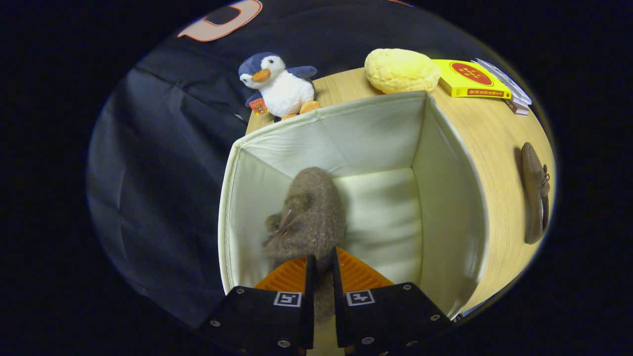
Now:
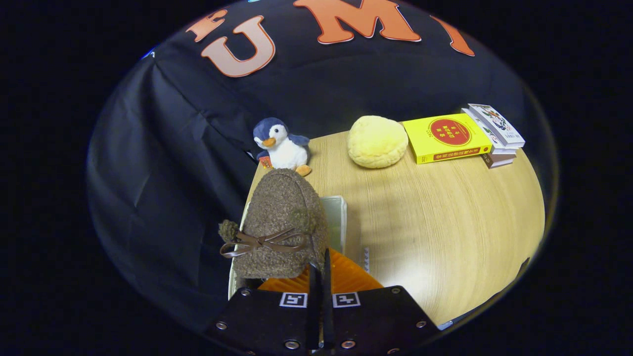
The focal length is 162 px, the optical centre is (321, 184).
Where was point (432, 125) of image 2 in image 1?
[453, 65]
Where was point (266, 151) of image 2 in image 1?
[257, 92]
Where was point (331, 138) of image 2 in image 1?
[339, 76]
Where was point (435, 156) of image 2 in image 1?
[469, 90]
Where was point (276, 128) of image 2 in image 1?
[270, 59]
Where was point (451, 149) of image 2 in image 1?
[481, 86]
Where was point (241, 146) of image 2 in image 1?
[226, 108]
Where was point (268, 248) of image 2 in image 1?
moved
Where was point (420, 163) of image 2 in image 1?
[455, 96]
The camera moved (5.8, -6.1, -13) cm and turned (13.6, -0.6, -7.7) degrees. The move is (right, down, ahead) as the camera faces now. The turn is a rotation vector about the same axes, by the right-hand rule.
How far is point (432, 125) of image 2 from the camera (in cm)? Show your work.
Match in image 1: (453, 65)
Lens distortion: too large to triangulate
Depth ≈ 38.8 cm
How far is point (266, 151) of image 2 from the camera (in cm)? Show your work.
Match in image 1: (257, 92)
Lens distortion: too large to triangulate
Depth ≈ 46.8 cm
